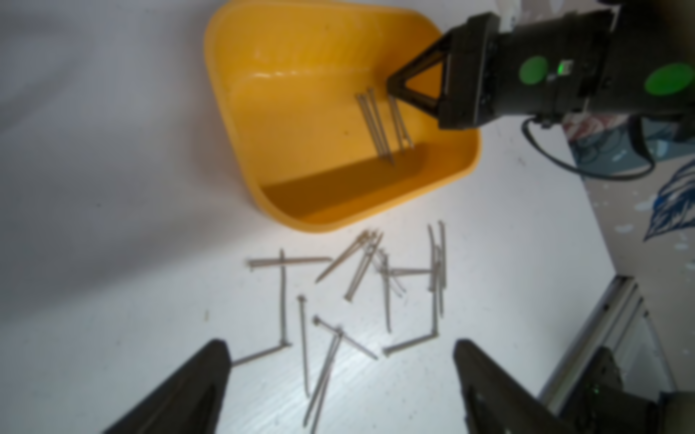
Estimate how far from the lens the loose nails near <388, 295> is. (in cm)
24.9 cm.
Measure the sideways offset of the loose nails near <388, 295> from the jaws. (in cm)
Right by 4.6 cm.
